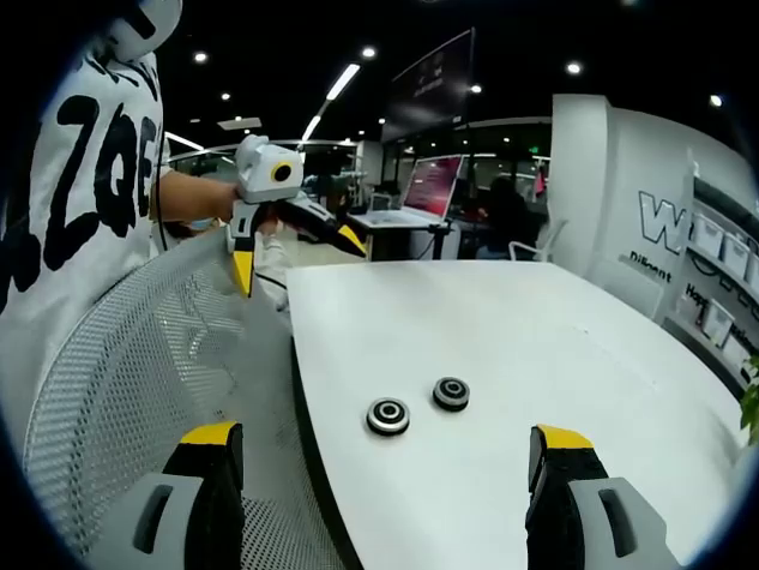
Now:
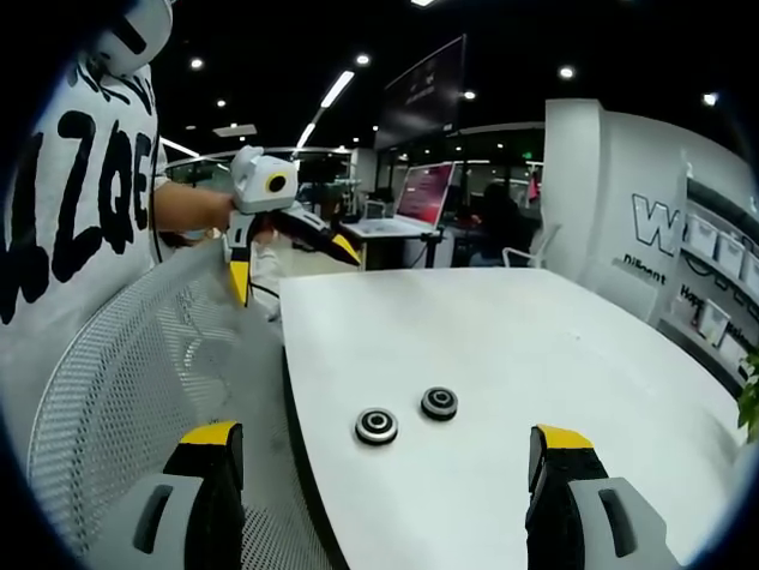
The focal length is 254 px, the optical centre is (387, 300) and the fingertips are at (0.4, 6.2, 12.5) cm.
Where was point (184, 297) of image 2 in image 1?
[188, 286]
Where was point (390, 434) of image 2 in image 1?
[402, 424]
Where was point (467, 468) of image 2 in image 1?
[478, 460]
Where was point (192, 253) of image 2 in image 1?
[197, 243]
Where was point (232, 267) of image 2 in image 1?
[235, 257]
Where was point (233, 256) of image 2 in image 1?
[236, 246]
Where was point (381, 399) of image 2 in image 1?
[393, 388]
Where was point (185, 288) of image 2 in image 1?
[189, 277]
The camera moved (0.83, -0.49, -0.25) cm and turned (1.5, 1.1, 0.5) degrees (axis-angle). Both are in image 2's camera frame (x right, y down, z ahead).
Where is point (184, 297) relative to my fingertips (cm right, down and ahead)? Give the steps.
Match in image 1: (188, 286)
Lens distortion: too large to triangulate
Estimated depth: about 18.8 cm
Right of the camera: about -19.8 cm
Down from the camera: about -0.4 cm
Offset = (right, down, depth) - fingertips = (-19.8, -0.4, 18.8) - (0.4, 6.2, 12.5) = (-20.2, -6.6, 6.3) cm
Between the fingers? no
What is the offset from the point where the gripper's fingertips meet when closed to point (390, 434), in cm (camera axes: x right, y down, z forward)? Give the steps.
Match in image 1: (402, 424)
Lens distortion: small
Without the rotation = (402, 424) rotated by (-1.5, -1.1, -0.5) degrees = (398, 432)
Disparity in x = 398 - 390 = 8 px, too small to triangulate
Estimated depth: about 22.5 cm
Right of the camera: about 0.3 cm
Down from the camera: about 13.1 cm
Offset = (right, down, depth) - fingertips = (0.3, 13.1, 22.5) - (0.4, 6.2, 12.5) = (-0.1, 6.9, 10.0) cm
Between the fingers? no
